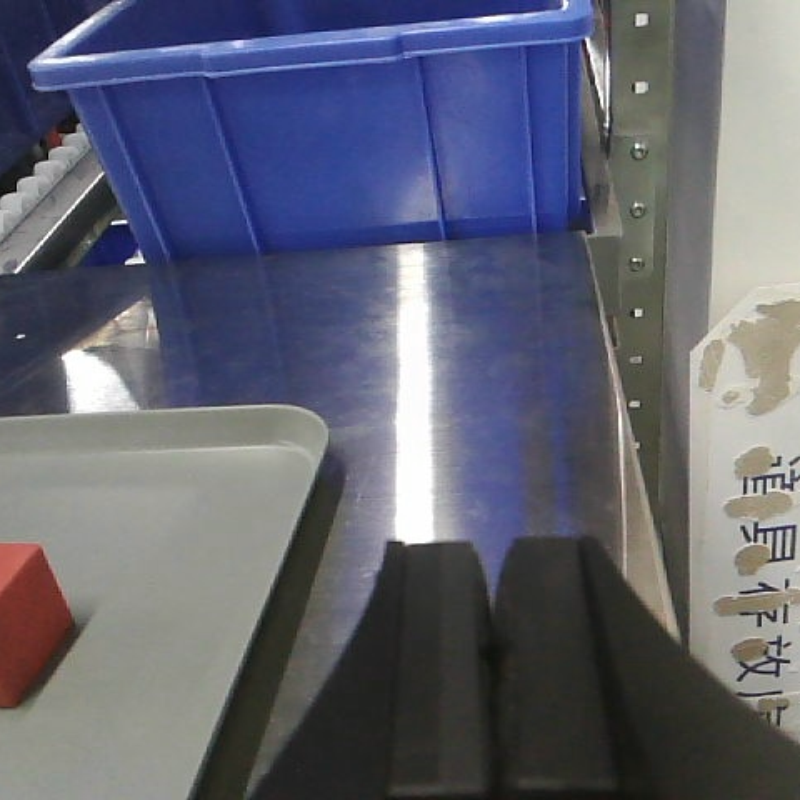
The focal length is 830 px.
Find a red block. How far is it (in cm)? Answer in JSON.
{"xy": [5, 620], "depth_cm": 25.6}
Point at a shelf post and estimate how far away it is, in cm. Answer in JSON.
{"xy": [645, 250], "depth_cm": 71.6}
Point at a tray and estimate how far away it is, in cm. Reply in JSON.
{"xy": [157, 517], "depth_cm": 33.9}
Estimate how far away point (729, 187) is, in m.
0.752
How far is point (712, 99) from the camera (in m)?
0.732
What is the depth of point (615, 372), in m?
0.408
